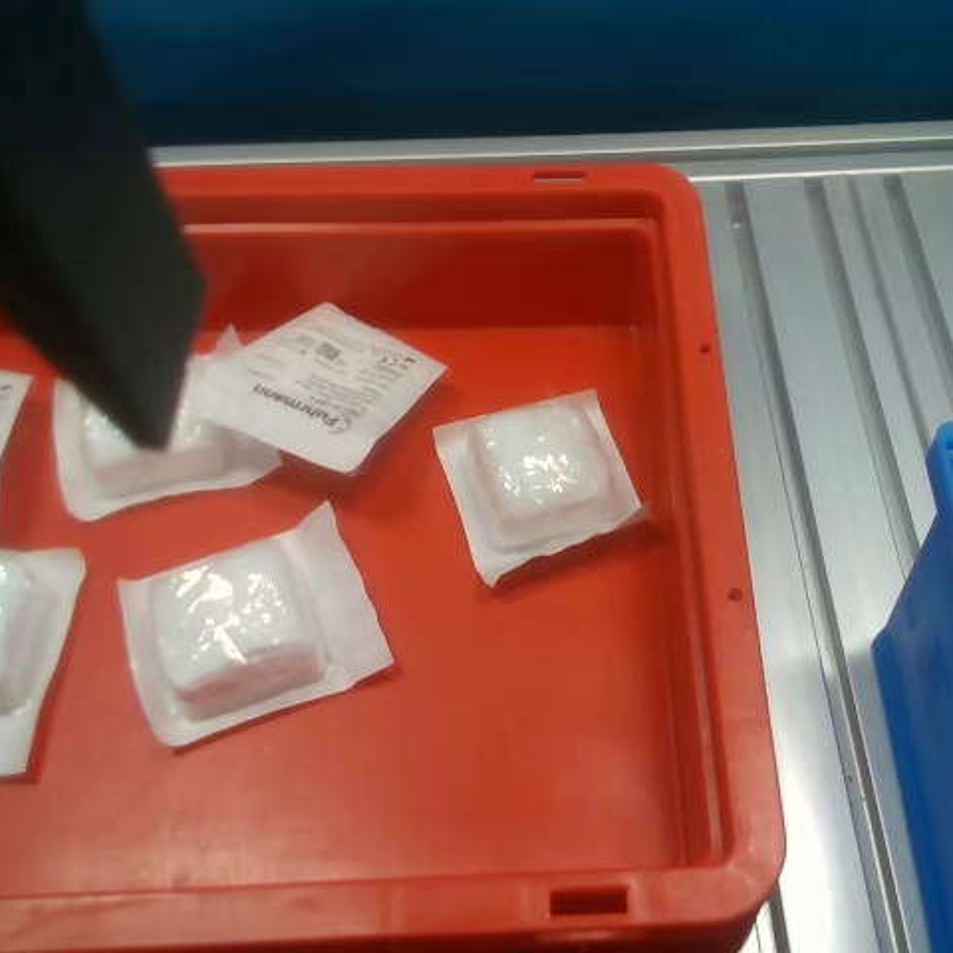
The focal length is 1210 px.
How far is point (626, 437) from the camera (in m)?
0.513
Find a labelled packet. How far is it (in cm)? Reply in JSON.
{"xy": [110, 475], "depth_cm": 47.2}
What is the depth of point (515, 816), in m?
0.422
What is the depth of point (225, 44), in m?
0.643
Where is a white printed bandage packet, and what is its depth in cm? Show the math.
Position in the image: (257, 630)
Edge pixels: (219, 554), (278, 710)
Apparent span = sqrt((278 - 219)**2 + (710 - 554)**2) = 167 px
Physical span ~ 6.0 cm
Depth = focal length * physical span / apparent span = 1210 * 6.0 / 167 = 43.5 cm
